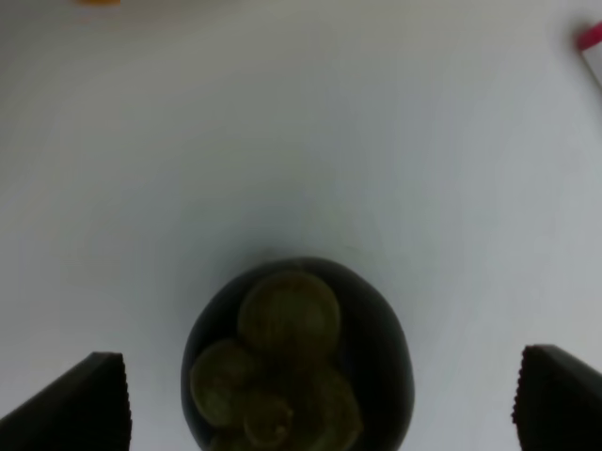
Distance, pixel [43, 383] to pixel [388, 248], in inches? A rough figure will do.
~5 inches

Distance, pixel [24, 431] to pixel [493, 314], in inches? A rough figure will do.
~6 inches

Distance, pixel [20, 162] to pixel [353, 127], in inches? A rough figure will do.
~4 inches

